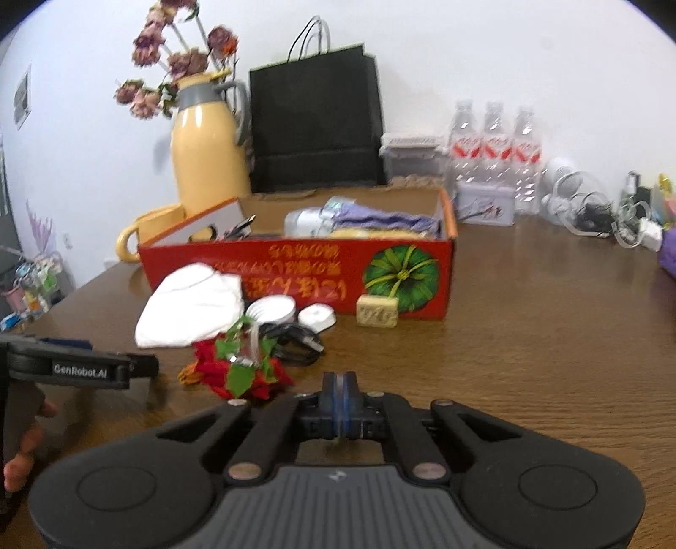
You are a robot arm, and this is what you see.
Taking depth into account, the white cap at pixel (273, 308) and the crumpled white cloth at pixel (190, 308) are 3.0 inches apart.
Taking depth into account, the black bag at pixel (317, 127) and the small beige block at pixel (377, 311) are 17.2 inches apart.
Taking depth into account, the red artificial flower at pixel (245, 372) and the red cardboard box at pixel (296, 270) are 4.5 inches apart.
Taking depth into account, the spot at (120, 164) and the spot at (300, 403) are 46.3 inches apart.
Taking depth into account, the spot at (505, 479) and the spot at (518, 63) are 27.8 inches apart.
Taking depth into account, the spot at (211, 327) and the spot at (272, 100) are 19.7 inches apart.
